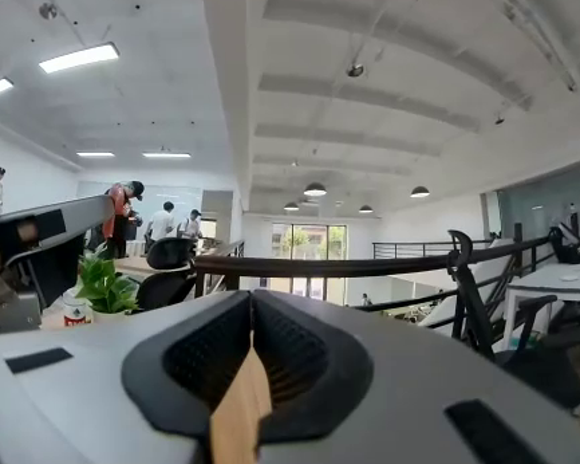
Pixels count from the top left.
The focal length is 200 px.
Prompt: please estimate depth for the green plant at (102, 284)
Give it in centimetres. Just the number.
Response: 45.4

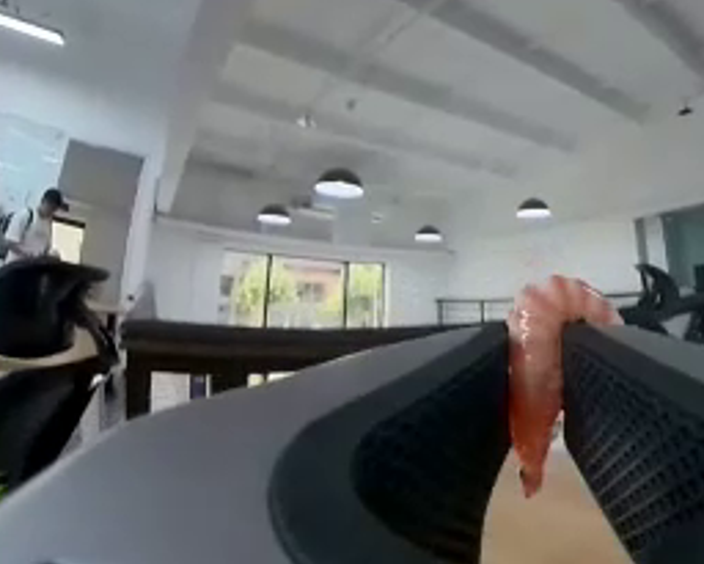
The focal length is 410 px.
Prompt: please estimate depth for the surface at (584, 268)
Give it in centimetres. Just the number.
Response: 575.3

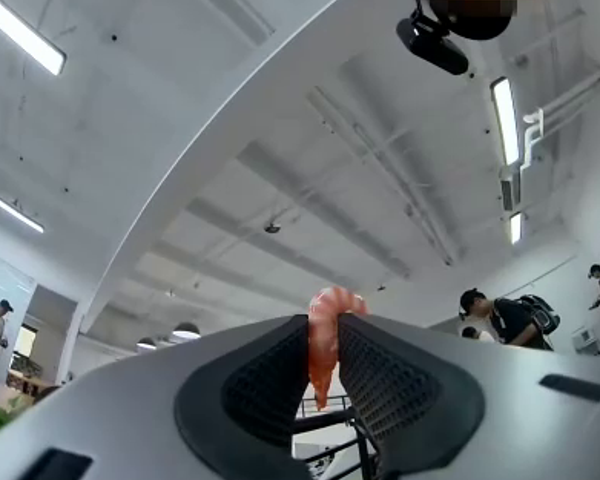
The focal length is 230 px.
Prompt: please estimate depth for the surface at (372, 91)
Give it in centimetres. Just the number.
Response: 203.5

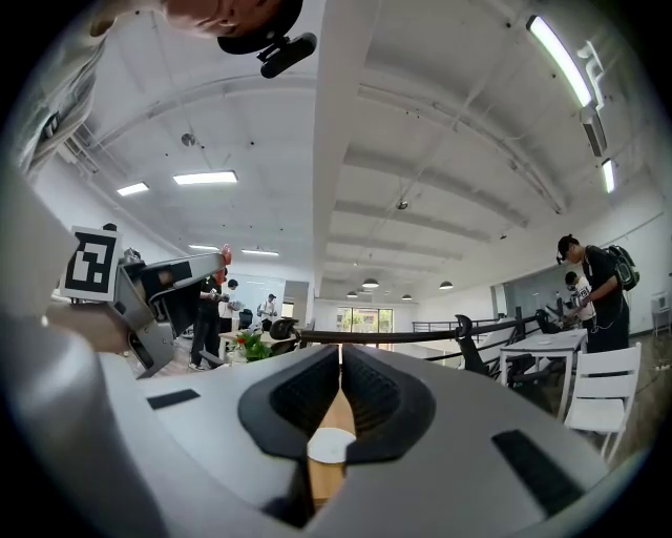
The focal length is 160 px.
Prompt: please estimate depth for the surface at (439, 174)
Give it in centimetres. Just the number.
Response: 250.4

